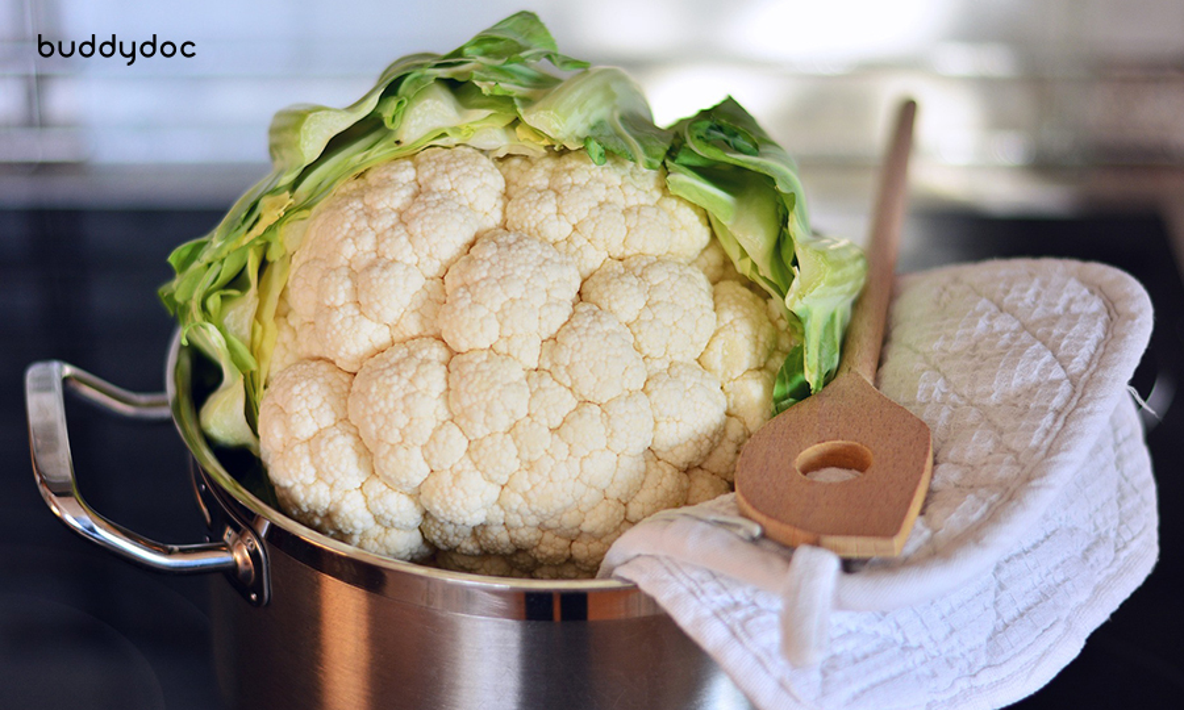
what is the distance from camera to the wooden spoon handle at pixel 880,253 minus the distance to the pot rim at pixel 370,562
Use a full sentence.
In this image, the wooden spoon handle at pixel 880,253 is behind the pot rim at pixel 370,562 by roughly 0.106 meters.
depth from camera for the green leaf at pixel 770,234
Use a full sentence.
From the look of it, the green leaf at pixel 770,234 is 0.504 meters from the camera.
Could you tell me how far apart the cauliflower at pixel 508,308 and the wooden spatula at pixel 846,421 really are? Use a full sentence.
Between the cauliflower at pixel 508,308 and the wooden spatula at pixel 846,421, the distance is 0.106 meters.
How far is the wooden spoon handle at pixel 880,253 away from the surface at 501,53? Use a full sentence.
From the wooden spoon handle at pixel 880,253 to the surface at 501,53 it is 0.143 meters.
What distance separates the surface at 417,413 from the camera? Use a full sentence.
The surface at 417,413 lies at roughly 0.471 meters from the camera.
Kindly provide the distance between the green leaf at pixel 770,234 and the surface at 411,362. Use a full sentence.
distance from the green leaf at pixel 770,234 to the surface at 411,362 is roughly 0.120 meters
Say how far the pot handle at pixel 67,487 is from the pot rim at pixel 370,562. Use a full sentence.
The distance from the pot handle at pixel 67,487 to the pot rim at pixel 370,562 is 0.103 meters.
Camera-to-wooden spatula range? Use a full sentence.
The scene depth at the wooden spatula is 0.457 meters.
